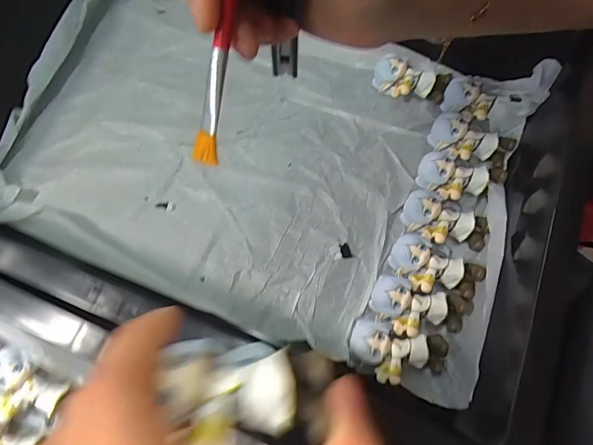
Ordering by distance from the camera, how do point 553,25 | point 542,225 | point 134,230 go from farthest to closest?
point 134,230
point 542,225
point 553,25

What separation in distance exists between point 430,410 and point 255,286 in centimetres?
14.7

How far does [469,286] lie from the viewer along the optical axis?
0.280m

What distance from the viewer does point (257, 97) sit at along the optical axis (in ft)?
1.130

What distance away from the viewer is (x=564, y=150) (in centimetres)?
28.9

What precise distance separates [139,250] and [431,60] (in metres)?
0.290

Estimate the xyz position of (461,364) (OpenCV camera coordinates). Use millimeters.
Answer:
(108, 93, 254)

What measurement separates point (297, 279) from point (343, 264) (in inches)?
1.43

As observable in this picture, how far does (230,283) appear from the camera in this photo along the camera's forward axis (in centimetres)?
29.6

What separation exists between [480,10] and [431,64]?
15.6cm

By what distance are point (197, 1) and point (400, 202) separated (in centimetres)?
22.0

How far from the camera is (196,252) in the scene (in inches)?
12.07

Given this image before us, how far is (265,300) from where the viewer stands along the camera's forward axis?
29.0 centimetres

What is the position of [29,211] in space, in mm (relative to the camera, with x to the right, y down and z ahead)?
(-206, -9, 299)

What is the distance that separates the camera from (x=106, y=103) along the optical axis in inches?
13.68

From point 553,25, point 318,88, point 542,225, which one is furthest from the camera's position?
point 318,88

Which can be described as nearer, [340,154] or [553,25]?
[553,25]

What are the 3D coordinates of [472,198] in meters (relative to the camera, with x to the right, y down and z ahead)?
(0.139, -0.019, 0.307)

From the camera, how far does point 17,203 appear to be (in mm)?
303

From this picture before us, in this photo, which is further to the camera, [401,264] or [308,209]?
[308,209]

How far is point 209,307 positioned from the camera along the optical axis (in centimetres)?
28.4

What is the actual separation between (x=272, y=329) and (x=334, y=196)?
0.381 feet

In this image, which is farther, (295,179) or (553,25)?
(295,179)
